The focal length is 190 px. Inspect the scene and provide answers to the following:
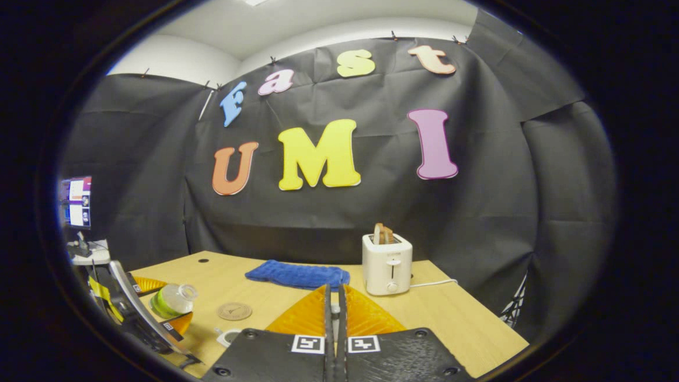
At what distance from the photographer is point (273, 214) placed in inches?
30.37

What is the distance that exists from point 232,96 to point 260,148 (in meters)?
0.68

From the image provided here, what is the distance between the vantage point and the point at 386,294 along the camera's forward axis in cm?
43.4

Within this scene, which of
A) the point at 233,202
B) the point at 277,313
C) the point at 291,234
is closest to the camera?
the point at 277,313

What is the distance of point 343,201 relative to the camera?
70.4cm

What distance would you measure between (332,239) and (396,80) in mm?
848

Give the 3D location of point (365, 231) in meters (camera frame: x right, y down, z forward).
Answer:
(0.095, 0.168, 0.675)

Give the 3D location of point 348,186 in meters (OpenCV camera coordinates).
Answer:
(0.035, -0.019, 0.706)

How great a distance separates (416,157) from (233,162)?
0.87 metres

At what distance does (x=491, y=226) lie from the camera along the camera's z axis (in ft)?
1.63

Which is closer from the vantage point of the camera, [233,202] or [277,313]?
[277,313]

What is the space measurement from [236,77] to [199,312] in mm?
1669

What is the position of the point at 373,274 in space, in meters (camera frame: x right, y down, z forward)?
(0.090, 0.241, 0.438)

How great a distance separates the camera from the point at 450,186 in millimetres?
581

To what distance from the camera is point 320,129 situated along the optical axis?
779 millimetres

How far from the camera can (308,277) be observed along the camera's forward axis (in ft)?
1.83

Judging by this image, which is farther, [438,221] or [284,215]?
[284,215]

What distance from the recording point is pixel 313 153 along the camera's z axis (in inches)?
30.22

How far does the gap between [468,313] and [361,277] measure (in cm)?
38.7

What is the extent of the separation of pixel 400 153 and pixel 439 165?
0.483ft

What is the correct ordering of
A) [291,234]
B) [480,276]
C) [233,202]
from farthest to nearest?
[233,202]
[291,234]
[480,276]

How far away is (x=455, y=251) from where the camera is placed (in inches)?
22.13
